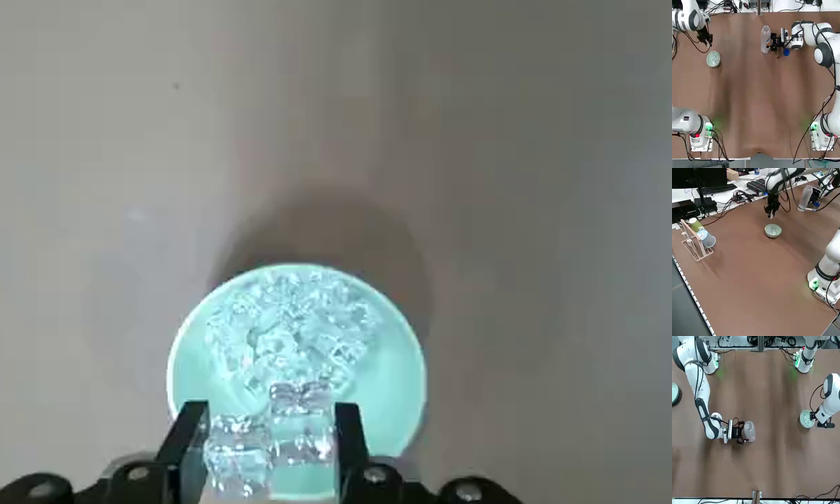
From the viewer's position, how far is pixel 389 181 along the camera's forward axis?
0.31 m

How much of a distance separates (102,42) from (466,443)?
32.6cm

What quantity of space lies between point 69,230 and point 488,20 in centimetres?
26.5

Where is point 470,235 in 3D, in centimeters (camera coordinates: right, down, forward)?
(7.9, -1.0, 32.0)

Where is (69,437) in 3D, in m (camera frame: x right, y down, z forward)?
(-0.174, 0.122, 0.333)

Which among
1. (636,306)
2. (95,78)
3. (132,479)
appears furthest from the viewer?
(636,306)

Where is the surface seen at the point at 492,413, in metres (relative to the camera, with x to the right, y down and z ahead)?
(0.100, 0.104, 0.345)

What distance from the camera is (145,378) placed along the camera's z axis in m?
0.33

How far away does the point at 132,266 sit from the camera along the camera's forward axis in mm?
315

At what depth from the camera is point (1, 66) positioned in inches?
11.08

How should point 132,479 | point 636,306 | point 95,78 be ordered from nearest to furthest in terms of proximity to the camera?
point 132,479, point 95,78, point 636,306

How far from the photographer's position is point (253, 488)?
0.489ft

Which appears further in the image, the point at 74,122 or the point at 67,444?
the point at 67,444

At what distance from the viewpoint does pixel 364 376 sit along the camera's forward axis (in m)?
0.32

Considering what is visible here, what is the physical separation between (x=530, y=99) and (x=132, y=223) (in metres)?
0.24

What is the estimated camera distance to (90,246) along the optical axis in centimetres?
30.8

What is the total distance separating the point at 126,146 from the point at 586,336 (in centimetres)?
29.9

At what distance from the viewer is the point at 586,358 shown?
1.106ft

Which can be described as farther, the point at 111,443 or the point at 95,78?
the point at 111,443

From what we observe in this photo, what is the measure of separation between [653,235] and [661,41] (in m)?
0.11

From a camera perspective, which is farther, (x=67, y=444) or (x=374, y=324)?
(x=67, y=444)

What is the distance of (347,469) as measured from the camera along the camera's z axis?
0.11 meters

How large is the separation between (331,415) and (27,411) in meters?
0.27
